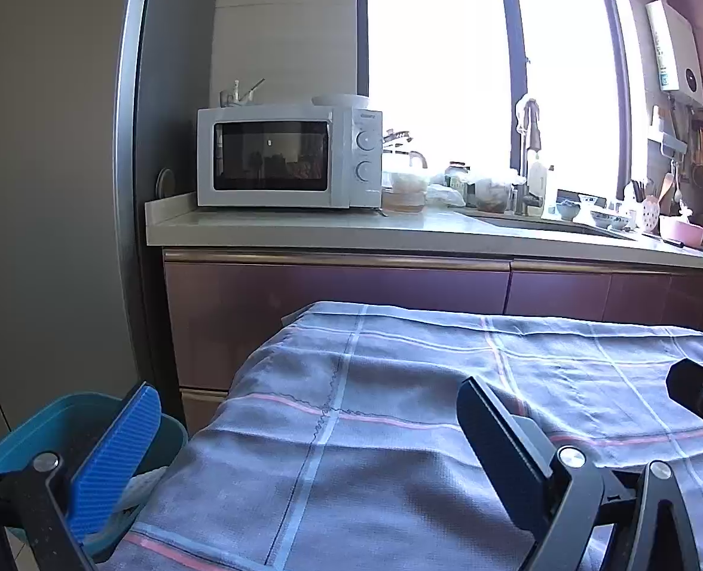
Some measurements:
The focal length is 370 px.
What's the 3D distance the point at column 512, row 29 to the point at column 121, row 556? approx. 179.5 centimeters
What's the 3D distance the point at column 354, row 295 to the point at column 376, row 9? approx. 112.4 centimeters
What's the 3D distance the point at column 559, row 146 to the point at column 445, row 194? approx. 70.7 centimeters
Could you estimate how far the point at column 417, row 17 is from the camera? approx. 112.2 centimeters
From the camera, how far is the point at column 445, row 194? approx. 118.3 centimeters
